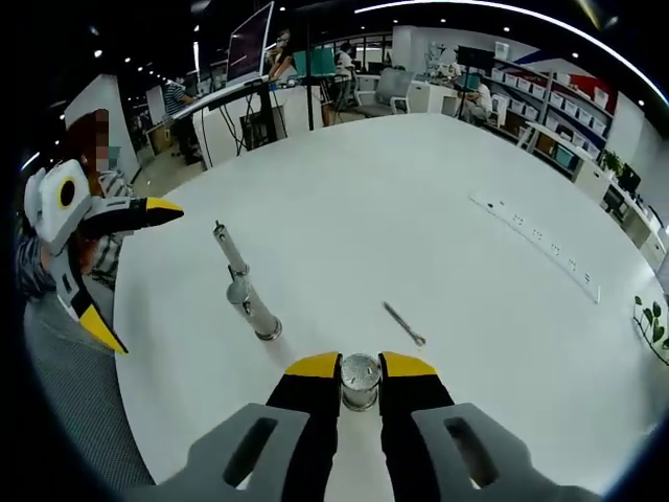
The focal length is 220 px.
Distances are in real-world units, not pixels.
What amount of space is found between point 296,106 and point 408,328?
2097 millimetres

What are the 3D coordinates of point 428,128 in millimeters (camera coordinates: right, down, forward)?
(251, -403, 578)

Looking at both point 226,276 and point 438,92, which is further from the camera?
point 438,92

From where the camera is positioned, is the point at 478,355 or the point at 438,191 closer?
the point at 478,355

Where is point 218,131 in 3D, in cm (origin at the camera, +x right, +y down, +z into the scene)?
(-113.4, -110.2, 147.5)

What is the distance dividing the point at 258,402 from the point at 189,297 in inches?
5.57

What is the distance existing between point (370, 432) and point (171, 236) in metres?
0.365

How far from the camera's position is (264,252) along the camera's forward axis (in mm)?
242

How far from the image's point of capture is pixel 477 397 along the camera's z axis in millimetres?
133

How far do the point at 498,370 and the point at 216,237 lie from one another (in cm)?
28.2

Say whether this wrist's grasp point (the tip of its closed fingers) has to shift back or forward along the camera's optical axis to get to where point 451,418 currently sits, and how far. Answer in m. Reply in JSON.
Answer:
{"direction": "back", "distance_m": 0.077}

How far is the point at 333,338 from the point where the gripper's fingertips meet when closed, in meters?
0.054

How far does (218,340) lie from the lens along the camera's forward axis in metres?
0.171

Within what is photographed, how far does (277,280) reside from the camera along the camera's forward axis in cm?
21.6

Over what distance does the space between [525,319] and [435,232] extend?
0.502ft

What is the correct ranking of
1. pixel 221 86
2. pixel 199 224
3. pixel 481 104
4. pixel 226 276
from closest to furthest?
pixel 226 276
pixel 199 224
pixel 221 86
pixel 481 104

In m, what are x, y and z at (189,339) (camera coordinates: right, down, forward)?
(-0.157, 0.082, 0.168)

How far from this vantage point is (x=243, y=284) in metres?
0.135

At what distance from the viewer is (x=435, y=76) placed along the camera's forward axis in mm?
3004

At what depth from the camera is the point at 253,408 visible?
5.4cm

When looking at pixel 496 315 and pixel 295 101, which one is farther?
pixel 295 101

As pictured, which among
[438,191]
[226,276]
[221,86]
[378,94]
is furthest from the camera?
[378,94]

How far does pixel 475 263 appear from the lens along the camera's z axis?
0.227 m

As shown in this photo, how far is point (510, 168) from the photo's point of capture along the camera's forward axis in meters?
0.425

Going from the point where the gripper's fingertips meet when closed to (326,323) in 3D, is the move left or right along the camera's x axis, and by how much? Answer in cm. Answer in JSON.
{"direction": "left", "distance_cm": 2.2}

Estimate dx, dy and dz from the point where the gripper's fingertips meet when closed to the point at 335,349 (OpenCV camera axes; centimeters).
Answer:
(-1.5, 1.5, 4.5)

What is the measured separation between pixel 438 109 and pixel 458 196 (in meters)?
3.484
